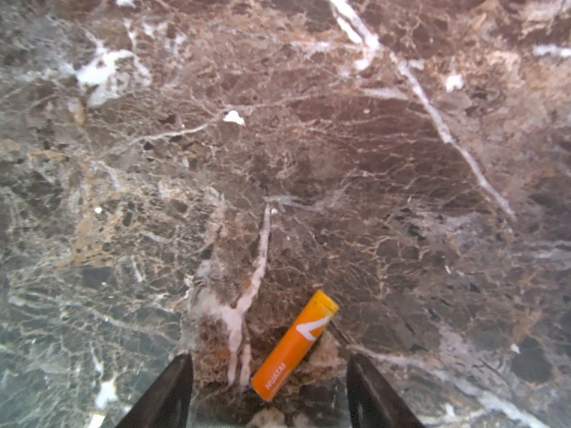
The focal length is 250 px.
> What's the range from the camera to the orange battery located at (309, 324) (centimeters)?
~9.7 centimeters
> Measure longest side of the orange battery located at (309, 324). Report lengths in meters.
~0.043 meters
